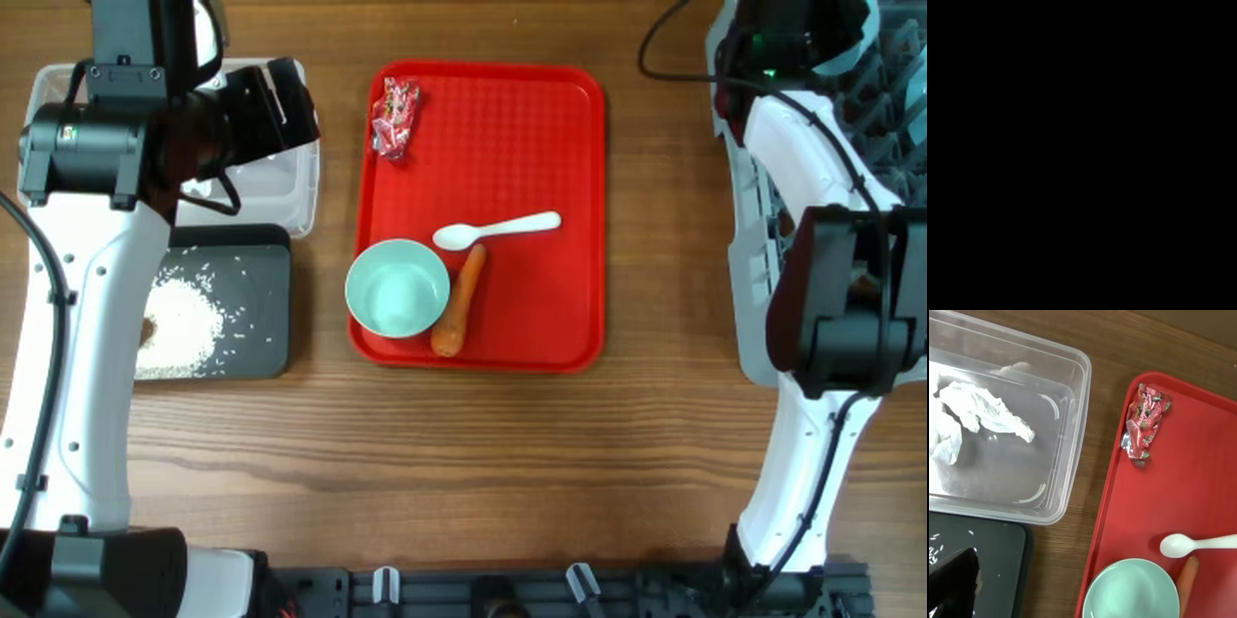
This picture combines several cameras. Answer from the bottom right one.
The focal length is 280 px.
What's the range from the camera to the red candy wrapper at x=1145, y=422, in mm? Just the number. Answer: 402
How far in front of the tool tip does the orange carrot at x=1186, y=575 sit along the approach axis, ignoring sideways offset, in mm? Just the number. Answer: 201
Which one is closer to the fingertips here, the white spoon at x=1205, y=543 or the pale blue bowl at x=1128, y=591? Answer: pale blue bowl
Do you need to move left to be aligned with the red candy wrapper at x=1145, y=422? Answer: no
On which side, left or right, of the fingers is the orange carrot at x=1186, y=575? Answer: right
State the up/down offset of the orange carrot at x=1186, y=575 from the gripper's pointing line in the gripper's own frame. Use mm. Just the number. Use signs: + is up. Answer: -229
